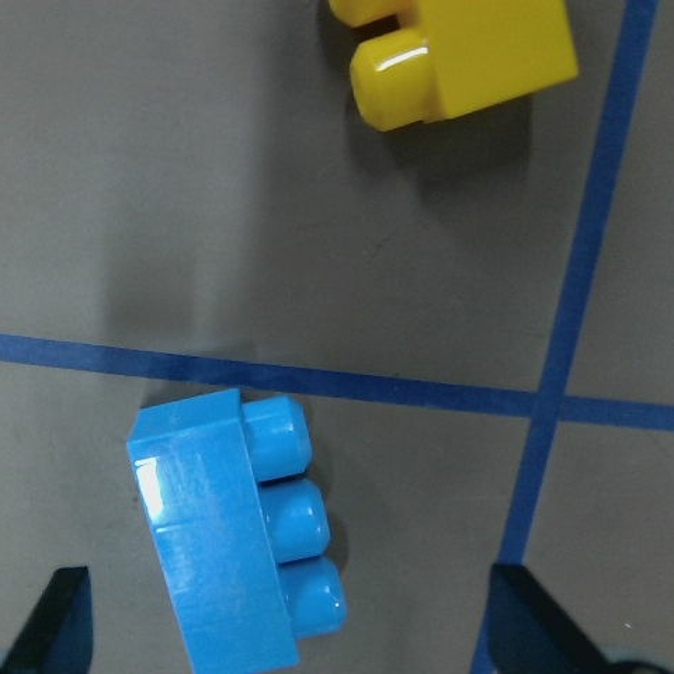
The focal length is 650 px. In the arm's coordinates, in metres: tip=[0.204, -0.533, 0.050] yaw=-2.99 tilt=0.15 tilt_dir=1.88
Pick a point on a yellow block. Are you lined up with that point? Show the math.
Yellow block: at (461, 56)
Spot straight below the gripper: (278, 479)
Error right in the image ≈ 0.051 m
Error up in the image ≈ 0.125 m
Image right, in the arm's axes = (cos(yaw), sin(yaw)) = (cos(-2.99), sin(-2.99)) = (-0.989, -0.151)
Image up, in the arm's axes = (-sin(yaw), cos(yaw)) = (0.151, -0.989)
Move = error right × image right + error up × image up = 0.051 × (-0.989, -0.151) + 0.125 × (0.151, -0.989) = (-0.032, -0.131) m
New position = tip + move = (0.204, -0.533) + (-0.032, -0.131) = (0.172, -0.664) m
Distance to move = √((-0.032)² + (-0.131)²) = 0.135 m
Lined up (within 0.02 m)? 0.135 ≥ 0.02, so no
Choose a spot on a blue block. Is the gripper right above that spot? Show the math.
Blue block: at (240, 541)
Spot straight below the gripper: (278, 479)
Error right in the image ≈ -0.012 m
Error up in the image ≈ -0.018 m
Image right, in the arm's axes = (cos(yaw), sin(yaw)) = (cos(-2.99), sin(-2.99)) = (-0.989, -0.151)
Image up, in the arm's axes = (-sin(yaw), cos(yaw)) = (0.151, -0.989)
Move = error right × image right + error up × image up = -0.012 × (-0.989, -0.151) + (-0.018) × (0.151, -0.989) = (0.009, 0.020) m
New position = tip + move = (0.204, -0.533) + (0.009, 0.020) = (0.213, -0.513) m
Distance to move = √(0.009² + 0.020²) = 0.022 m
Lined up (within 0.02 m)? 0.022 ≥ 0.02, so no
